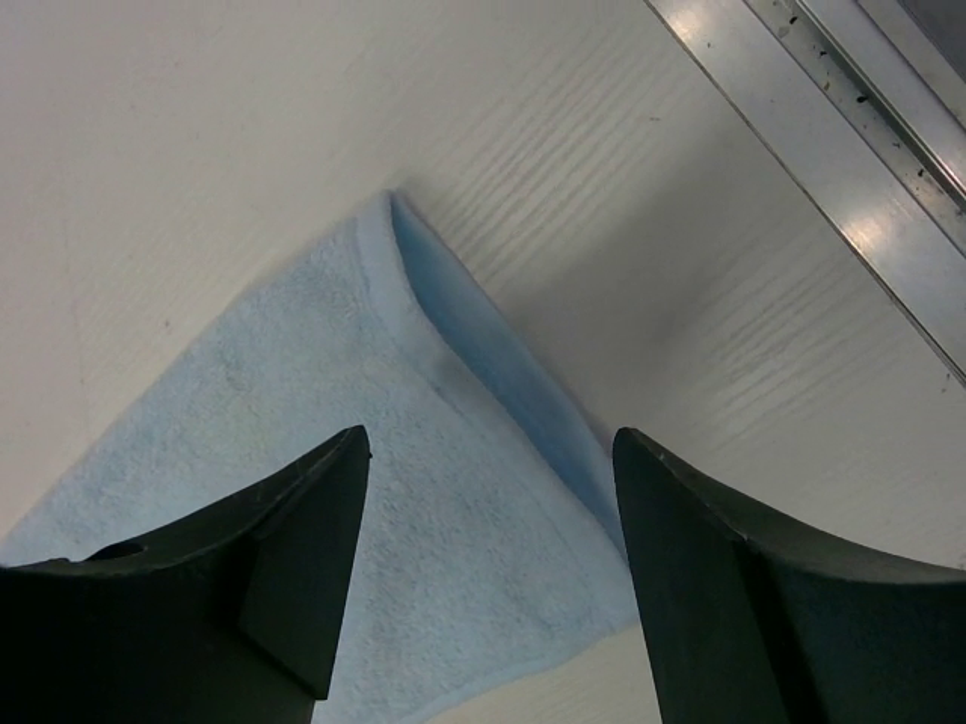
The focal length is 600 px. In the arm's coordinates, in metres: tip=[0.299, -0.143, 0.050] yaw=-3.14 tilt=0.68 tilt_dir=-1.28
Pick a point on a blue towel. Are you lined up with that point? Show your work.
Blue towel: at (491, 573)
Spot straight below the gripper: (519, 399)
Gap right in the image ~ -0.009 m
Gap up in the image ~ -0.066 m
Image right, in the arm's axes = (cos(yaw), sin(yaw)) = (cos(-3.14), sin(-3.14)) = (-1.000, -0.002)
Image up, in the arm's axes = (-sin(yaw), cos(yaw)) = (0.002, -1.000)
Move = gap right * image right + gap up * image up = -0.009 * (-1.000, -0.002) + (-0.066) * (0.002, -1.000) = (0.009, 0.066) m
Target = tip + move = (0.299, -0.143) + (0.009, 0.066) = (0.308, -0.077) m
Distance to move = sqrt(0.009**2 + 0.066**2) = 0.067 m
Lined up (within 0.02 m)? 0.067 >= 0.02, so no
